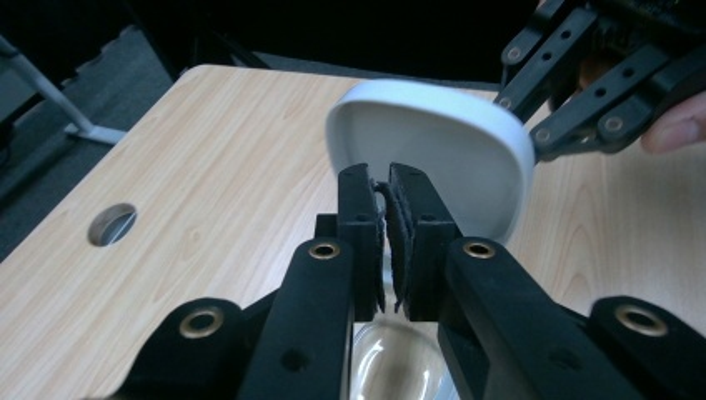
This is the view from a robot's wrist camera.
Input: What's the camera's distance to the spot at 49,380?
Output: Approximately 26.7 cm
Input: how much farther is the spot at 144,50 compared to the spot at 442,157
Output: Approximately 173.7 cm
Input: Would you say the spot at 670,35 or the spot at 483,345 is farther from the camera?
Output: The spot at 670,35
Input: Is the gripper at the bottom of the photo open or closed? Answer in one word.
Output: Closed
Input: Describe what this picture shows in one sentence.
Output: A black gripper points over a light wood table with a clear, shiny object beneath it, while another black gripper at the right holds a white, shallow dish-like object.
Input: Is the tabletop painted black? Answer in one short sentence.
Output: No, the tabletop is light wood.
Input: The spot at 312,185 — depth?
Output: Approximately 33.3 cm
